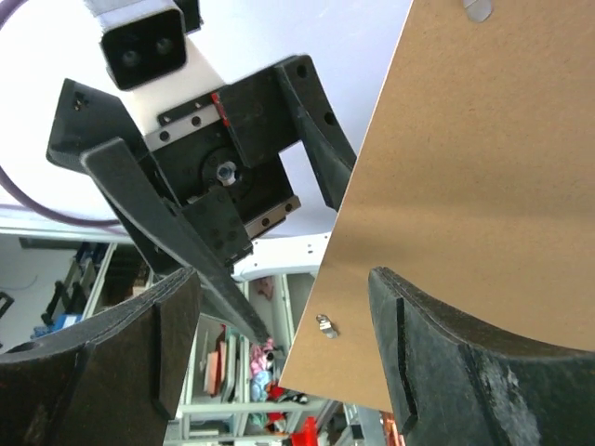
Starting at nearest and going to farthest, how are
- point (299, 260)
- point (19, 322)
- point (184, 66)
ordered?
1. point (184, 66)
2. point (299, 260)
3. point (19, 322)

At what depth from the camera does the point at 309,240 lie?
545mm

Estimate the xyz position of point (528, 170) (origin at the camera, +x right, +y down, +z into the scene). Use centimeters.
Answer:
(10.0, -2.4, 15.8)

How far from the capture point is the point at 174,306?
111mm

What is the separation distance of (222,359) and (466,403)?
2.298 m

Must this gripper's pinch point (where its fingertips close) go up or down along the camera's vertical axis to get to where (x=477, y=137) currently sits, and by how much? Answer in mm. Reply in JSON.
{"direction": "up", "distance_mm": 57}

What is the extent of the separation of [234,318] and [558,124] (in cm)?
16.5

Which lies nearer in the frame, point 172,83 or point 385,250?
point 385,250

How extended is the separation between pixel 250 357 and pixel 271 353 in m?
0.141

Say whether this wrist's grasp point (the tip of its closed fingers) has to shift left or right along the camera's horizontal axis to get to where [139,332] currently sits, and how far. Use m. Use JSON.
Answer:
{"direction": "left", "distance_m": 0.033}

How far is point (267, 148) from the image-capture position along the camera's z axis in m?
0.228

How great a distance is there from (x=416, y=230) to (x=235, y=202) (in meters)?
0.120

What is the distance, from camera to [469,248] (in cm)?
17.4

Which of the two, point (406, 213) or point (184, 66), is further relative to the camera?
point (184, 66)

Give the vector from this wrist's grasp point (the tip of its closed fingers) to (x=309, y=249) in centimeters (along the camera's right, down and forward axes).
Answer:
(1.9, 1.6, 38.6)

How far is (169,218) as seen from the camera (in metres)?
0.179

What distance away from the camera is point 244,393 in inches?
79.73

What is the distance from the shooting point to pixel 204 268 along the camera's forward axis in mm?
172

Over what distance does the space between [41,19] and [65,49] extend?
1.92 inches

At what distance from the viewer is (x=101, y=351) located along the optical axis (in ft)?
0.235

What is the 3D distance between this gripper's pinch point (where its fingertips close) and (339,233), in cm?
4.1

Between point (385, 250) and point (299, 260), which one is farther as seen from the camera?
point (299, 260)

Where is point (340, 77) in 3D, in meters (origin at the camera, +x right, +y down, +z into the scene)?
(0.075, -0.271, 0.668)

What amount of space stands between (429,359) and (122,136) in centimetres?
24.1

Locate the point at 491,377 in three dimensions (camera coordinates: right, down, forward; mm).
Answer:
(28, 23, 53)

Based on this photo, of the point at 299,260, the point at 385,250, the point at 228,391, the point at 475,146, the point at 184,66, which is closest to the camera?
the point at 475,146

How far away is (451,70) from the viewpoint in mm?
147
